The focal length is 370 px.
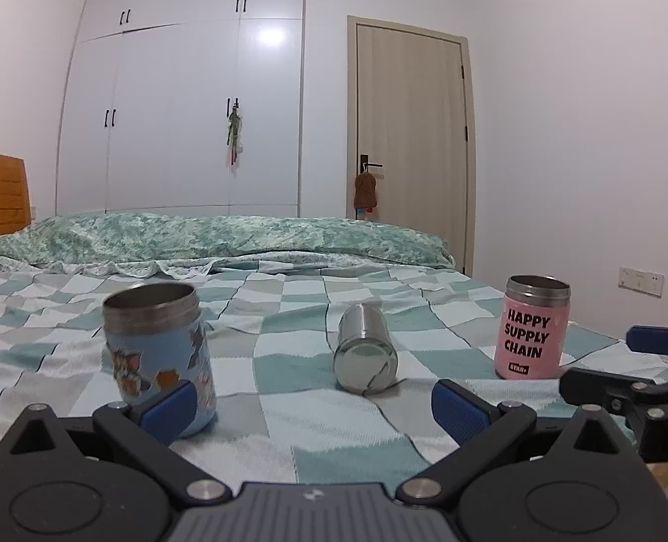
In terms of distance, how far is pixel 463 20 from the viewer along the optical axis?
2.251 meters

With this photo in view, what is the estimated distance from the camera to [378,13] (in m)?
2.159

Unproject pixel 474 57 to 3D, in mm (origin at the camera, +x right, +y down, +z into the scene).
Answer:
(1059, -1603, 2287)

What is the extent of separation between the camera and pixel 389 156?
2.310 m

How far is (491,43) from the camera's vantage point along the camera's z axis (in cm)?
203.6

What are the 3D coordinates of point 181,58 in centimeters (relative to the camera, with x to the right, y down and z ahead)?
(-97.7, -142.6, 200.2)

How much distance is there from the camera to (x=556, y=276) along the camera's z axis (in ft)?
5.568

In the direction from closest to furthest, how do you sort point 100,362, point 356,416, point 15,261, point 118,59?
point 356,416 → point 100,362 → point 15,261 → point 118,59

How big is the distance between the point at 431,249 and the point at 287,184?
4.108ft

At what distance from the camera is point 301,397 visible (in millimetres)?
329

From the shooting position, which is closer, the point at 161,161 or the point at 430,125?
the point at 161,161

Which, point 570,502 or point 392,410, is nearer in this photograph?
point 570,502

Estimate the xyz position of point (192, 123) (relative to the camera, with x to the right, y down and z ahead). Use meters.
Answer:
(-0.874, -0.942, 2.081)

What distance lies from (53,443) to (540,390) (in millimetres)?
372

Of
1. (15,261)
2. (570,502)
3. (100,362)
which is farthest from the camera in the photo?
(15,261)

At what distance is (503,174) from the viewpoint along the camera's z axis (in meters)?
2.135

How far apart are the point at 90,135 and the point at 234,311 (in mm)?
2202

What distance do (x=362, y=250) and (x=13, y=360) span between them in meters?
0.970

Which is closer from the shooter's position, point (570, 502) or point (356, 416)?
point (570, 502)

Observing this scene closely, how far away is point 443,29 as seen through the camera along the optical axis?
88.25 inches

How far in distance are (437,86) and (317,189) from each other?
1152mm

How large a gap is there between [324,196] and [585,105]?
1621 mm

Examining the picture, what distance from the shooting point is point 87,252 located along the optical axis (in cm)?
101.9
